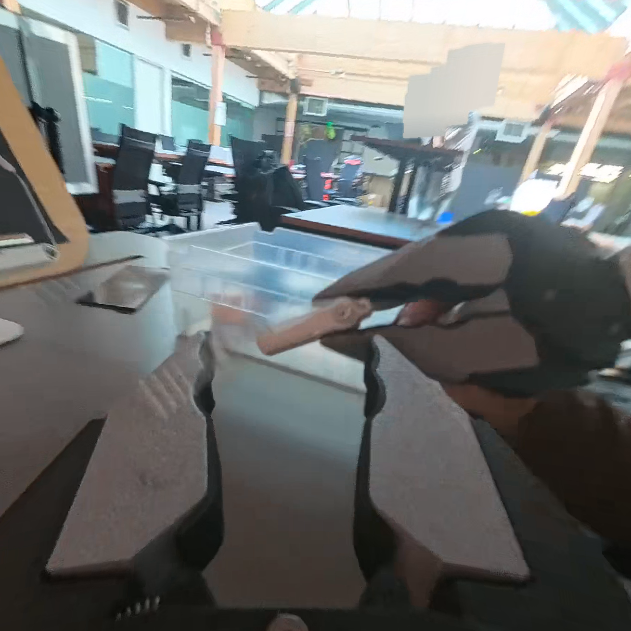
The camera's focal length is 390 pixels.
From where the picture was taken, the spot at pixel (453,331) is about 0.17 m away.
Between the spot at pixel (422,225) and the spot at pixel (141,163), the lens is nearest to the spot at pixel (422,225).
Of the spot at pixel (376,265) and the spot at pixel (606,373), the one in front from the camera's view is the spot at pixel (376,265).
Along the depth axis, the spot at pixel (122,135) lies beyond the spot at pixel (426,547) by 2.42 m.
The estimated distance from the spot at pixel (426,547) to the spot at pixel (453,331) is 0.12 m.
